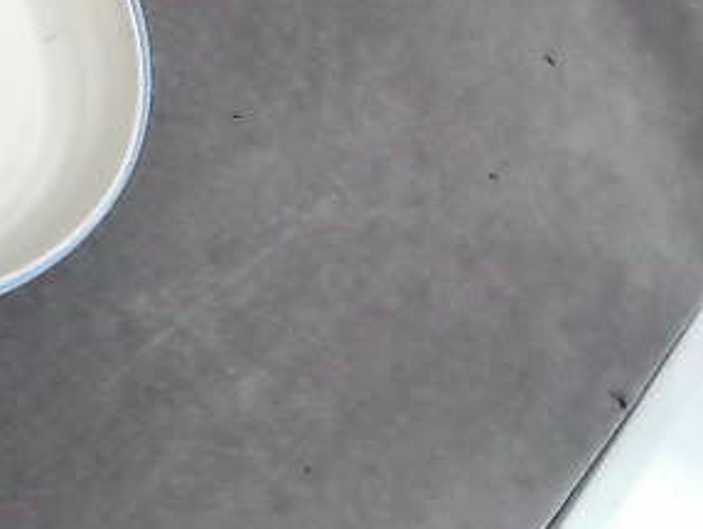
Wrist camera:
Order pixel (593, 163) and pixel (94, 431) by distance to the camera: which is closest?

Pixel (94, 431)

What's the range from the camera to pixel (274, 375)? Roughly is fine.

About 0.37 m

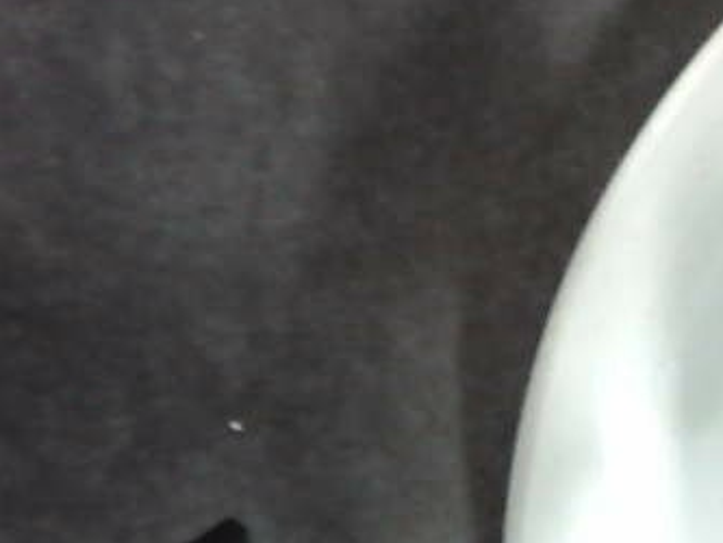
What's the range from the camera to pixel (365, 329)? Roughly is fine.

About 0.14 m

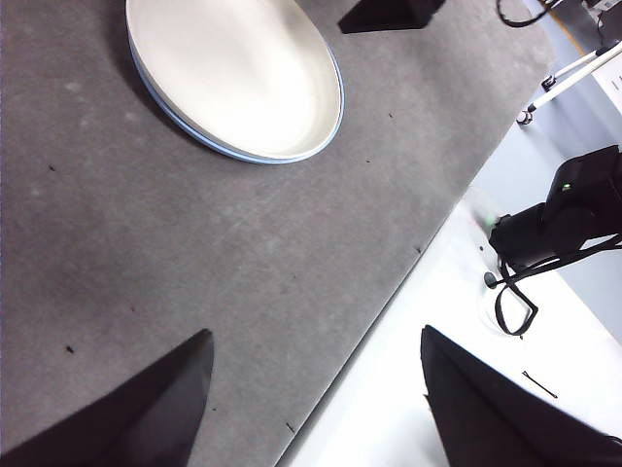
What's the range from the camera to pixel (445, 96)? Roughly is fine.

About 0.58 m

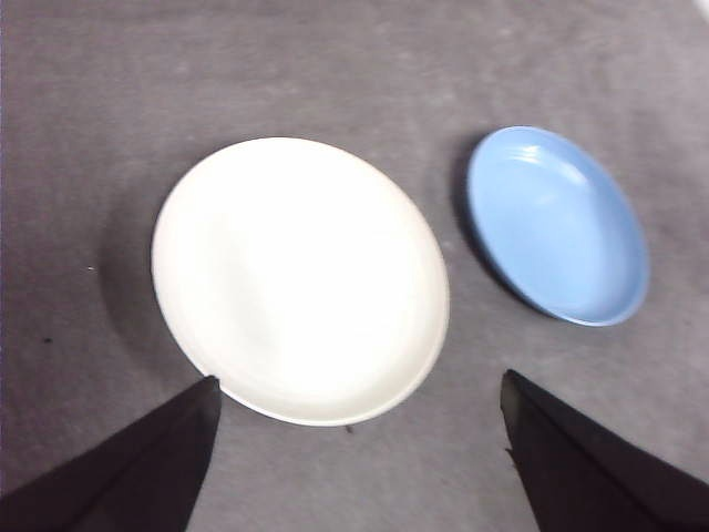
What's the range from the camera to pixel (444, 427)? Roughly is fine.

About 0.36 m

